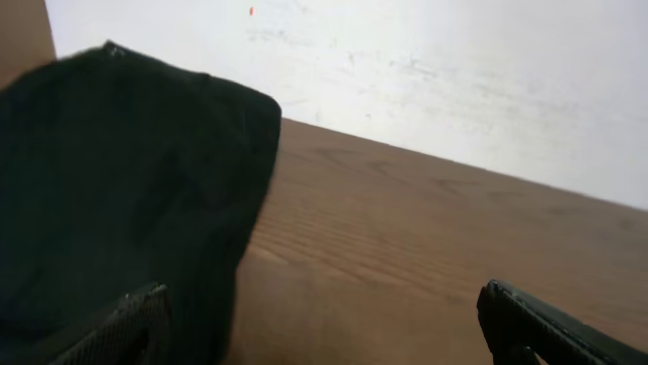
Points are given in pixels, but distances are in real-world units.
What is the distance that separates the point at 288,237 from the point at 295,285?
0.06 metres

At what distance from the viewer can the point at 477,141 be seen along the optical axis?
60.2 centimetres

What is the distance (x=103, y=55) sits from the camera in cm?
40.0

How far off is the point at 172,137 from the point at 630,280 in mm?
588

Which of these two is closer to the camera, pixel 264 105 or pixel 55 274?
pixel 55 274

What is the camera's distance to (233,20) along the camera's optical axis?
1.757 feet

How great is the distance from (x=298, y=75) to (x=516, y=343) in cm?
55.0

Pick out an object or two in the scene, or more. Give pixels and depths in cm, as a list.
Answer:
- black fabric [111, 193]: 25.4 cm

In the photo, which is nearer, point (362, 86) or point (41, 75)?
point (41, 75)

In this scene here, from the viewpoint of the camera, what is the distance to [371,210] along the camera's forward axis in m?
0.43

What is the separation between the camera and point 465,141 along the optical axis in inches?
23.77

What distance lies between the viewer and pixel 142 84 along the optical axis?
1.198 ft

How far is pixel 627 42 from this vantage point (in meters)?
0.50

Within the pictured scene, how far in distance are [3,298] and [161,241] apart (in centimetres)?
8.7

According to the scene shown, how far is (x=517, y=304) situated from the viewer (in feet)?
0.27

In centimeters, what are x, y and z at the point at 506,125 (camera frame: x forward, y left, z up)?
(58.1, -31.8, 10.3)

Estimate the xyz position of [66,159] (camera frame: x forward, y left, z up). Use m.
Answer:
(0.267, 0.215, 0.019)

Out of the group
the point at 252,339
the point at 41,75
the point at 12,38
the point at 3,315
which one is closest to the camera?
the point at 3,315
